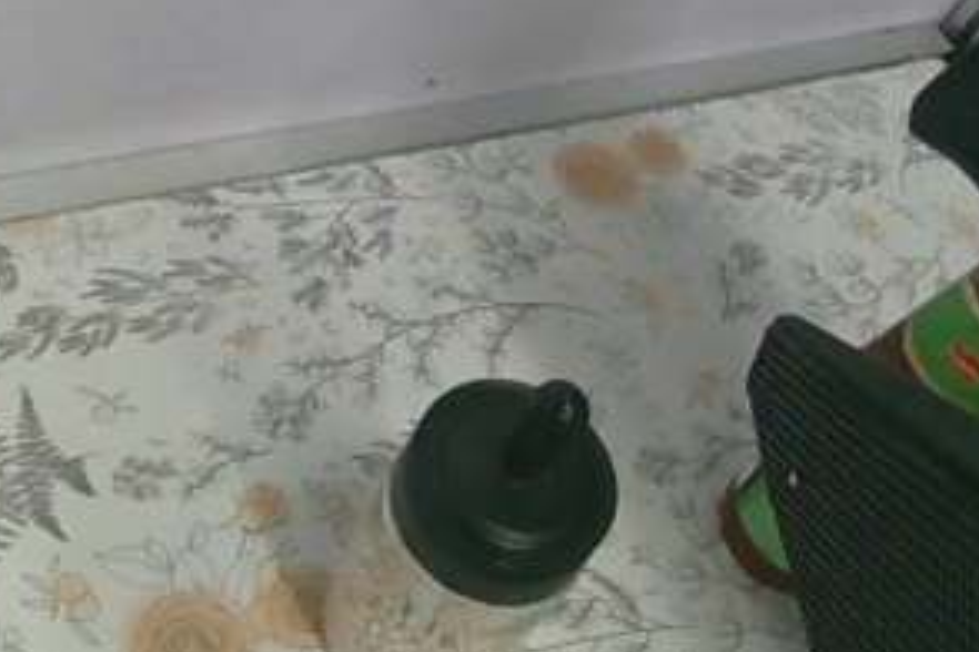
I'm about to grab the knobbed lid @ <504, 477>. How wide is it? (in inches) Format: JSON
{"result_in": 2.5}
